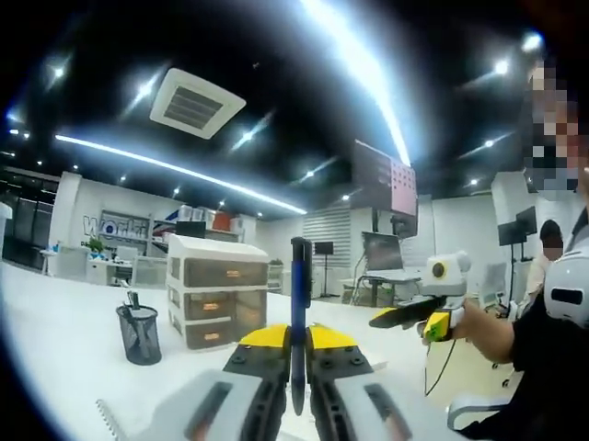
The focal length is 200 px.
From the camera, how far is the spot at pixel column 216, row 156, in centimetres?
~307.0 centimetres
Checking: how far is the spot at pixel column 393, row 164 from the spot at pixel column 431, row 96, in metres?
~1.714 metres
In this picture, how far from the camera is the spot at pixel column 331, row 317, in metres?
~0.677 metres
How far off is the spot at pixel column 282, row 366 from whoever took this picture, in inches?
~2.6 inches
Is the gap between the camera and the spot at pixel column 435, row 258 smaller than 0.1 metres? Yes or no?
no
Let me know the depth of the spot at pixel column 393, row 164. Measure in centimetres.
~102.8 centimetres
